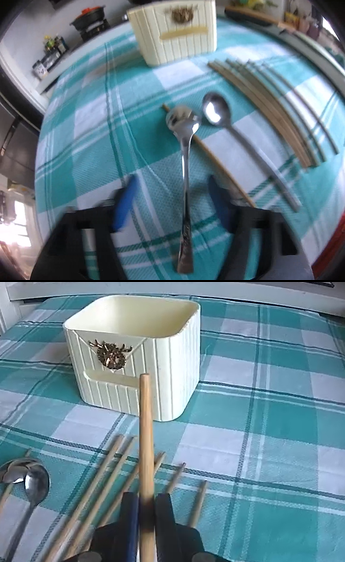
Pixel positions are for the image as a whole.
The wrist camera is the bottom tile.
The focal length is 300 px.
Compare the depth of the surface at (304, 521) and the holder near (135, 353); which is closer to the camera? The surface at (304, 521)
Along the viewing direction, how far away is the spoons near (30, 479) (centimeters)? 31.5 centimeters
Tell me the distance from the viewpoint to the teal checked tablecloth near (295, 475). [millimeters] 333 millimeters
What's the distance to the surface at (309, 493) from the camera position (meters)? 0.312 meters
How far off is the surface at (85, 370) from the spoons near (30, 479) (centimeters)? 16.4 centimeters
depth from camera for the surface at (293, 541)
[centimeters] 27.2 centimeters
